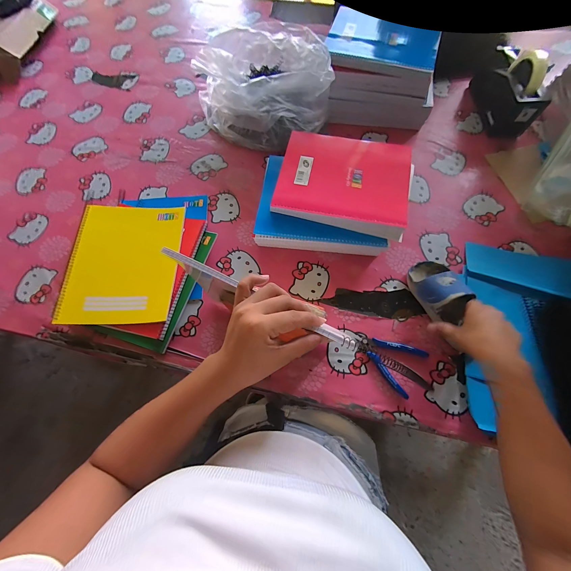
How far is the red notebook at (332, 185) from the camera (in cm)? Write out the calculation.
Edges: (281, 165), (408, 195)
Physical span across the view ≈ 25.9 cm
Span in pixels = sqrt((408 - 281)^2 + (195 - 165)^2) = 130 px
Focal length ≈ 260 px
Depth = focal length * physical span / span in pixels = 260 * 25.9 / 130 = 51.8 cm
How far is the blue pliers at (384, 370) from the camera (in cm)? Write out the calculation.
Edges: (354, 339), (408, 399)
Physical span across the view ≈ 14.3 cm
Span in pixels = sqrt((408 - 354)^2 + (399 - 339)^2) = 81 px
Depth = focal length * physical span / span in pixels = 260 * 14.3 / 81 = 45.9 cm
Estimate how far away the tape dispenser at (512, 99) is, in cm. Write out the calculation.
Edges: (509, 47), (509, 139)
Physical span across the view ≈ 22.0 cm
Span in pixels = 139 - 47 = 92 px
Depth = focal length * physical span / span in pixels = 260 * 22.0 / 92 = 62.2 cm
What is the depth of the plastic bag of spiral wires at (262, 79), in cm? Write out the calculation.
Edges: (192, 68), (332, 68)
Physical span across the view ≈ 33.0 cm
Span in pixels = 332 - 192 = 140 px
Depth = focal length * physical span / span in pixels = 260 * 33.0 / 140 = 61.3 cm
